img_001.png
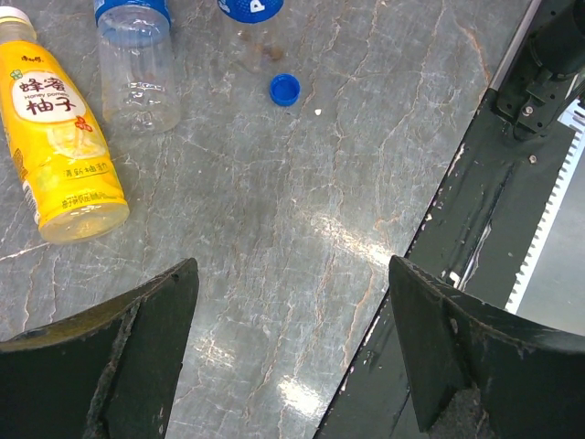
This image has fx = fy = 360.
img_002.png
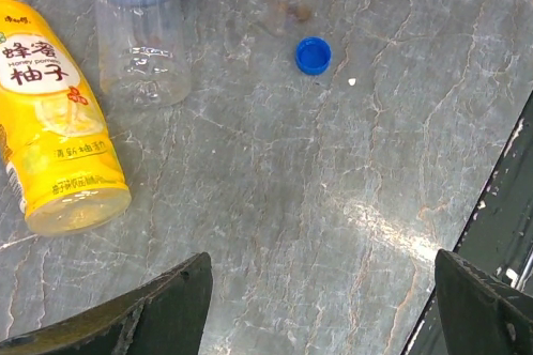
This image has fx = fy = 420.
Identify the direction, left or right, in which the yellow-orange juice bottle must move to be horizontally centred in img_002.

right

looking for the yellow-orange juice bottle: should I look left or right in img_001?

left

